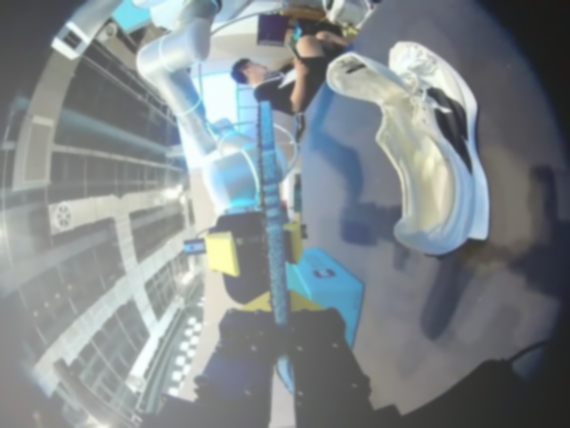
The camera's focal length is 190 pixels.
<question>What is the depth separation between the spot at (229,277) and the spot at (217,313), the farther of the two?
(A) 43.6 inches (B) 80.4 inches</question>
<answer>B</answer>
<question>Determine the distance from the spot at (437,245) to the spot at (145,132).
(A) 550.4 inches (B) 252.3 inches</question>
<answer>B</answer>
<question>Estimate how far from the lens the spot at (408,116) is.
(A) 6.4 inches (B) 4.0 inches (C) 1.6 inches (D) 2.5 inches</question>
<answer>A</answer>
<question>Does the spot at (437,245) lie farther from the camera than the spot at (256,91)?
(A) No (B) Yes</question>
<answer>A</answer>
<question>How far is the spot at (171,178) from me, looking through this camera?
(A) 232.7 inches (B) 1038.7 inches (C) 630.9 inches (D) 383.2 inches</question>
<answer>A</answer>
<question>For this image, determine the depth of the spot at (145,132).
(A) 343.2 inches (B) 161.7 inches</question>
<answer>B</answer>
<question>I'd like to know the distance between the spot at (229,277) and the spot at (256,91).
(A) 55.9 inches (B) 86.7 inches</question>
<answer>A</answer>
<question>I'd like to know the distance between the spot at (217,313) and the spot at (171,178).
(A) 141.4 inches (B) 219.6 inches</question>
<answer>B</answer>
